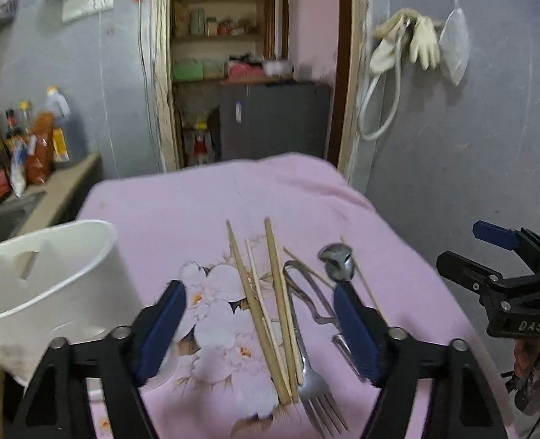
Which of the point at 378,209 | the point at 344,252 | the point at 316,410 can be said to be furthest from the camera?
the point at 378,209

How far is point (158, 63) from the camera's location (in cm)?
53.6

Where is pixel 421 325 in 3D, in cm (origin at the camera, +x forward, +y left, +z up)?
(19.6, -16.0, -10.9)

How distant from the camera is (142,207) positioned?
1.107 ft

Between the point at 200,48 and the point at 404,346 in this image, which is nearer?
the point at 404,346

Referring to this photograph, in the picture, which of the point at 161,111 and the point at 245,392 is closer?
the point at 245,392

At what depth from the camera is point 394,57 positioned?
601 millimetres

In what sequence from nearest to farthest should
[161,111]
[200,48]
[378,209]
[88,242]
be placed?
1. [88,242]
2. [161,111]
3. [378,209]
4. [200,48]

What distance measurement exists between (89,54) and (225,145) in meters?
1.10

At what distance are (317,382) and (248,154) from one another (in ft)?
3.75

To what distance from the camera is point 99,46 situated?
0.42 metres

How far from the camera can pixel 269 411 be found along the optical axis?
0.14 meters

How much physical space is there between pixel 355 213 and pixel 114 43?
2.490 feet

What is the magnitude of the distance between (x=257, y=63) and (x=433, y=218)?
1.62 meters

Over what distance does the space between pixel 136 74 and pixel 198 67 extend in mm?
1223

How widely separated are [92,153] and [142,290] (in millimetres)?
629

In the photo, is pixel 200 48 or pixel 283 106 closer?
pixel 283 106

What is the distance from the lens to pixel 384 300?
227 mm

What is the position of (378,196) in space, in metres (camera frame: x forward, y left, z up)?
(1.006, -0.490, 0.102)

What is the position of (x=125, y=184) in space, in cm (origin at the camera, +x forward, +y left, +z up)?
(39.0, 27.1, 6.6)

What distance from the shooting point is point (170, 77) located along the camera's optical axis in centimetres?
60.3

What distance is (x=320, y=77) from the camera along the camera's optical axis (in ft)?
4.02

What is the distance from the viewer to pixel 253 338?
19.1cm
